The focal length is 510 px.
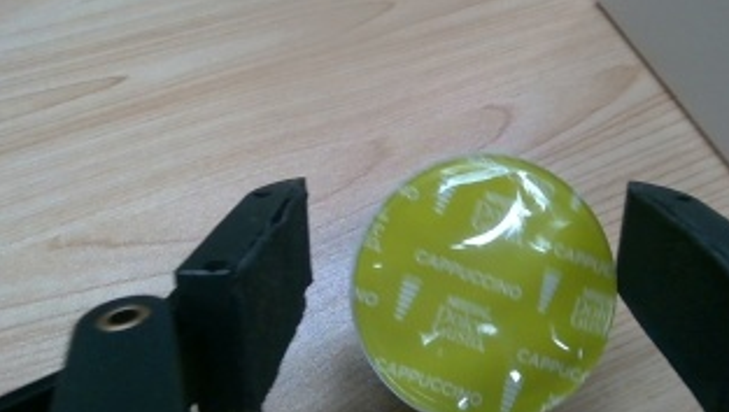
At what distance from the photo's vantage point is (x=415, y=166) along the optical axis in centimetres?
15.2

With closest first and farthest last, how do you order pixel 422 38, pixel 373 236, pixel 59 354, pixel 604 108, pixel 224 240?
pixel 224 240, pixel 373 236, pixel 59 354, pixel 604 108, pixel 422 38

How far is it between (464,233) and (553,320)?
0.076ft

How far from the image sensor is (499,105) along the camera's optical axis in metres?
0.161

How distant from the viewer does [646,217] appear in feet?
0.274

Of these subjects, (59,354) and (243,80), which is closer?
(59,354)

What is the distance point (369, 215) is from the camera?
0.145 metres

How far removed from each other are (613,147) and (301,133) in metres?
0.098

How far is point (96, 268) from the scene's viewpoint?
0.144 metres

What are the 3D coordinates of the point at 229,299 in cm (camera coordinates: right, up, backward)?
(-1.8, -1.2, -6.9)

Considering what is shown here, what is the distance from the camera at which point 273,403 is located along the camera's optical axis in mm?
123

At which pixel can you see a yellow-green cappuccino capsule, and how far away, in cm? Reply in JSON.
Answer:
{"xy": [485, 285], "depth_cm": 9.3}

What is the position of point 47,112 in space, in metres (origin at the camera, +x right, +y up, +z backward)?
(-0.102, 0.031, -0.172)

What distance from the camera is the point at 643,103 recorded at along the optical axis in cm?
15.7

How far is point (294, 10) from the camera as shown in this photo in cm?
18.9

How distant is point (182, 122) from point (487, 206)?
111 mm

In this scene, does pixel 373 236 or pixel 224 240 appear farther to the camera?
pixel 373 236

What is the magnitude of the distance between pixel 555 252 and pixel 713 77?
3.64 inches
